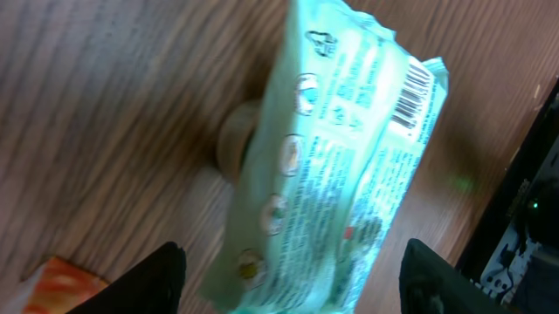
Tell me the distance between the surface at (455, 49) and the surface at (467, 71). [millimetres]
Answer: 28
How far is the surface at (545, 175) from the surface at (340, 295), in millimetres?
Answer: 326
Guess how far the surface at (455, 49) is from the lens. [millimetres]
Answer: 252
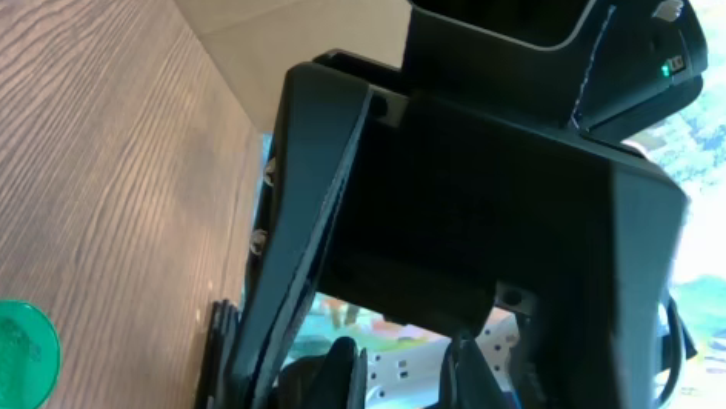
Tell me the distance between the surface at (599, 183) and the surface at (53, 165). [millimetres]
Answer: 471
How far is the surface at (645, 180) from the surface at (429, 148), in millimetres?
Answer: 51
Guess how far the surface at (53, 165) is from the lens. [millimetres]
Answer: 452
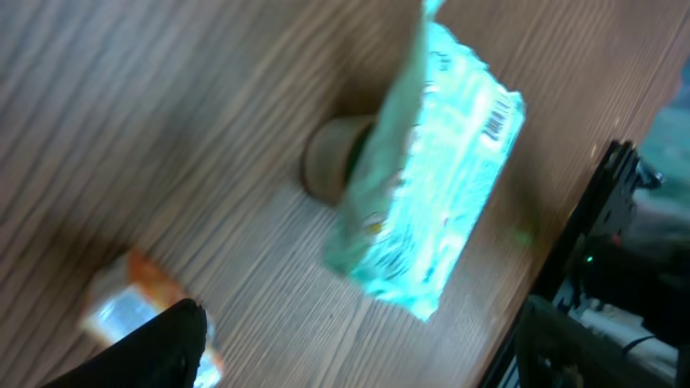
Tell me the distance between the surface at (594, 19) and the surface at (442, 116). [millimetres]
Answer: 336
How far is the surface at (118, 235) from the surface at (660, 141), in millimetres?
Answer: 629
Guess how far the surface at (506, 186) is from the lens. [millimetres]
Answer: 340
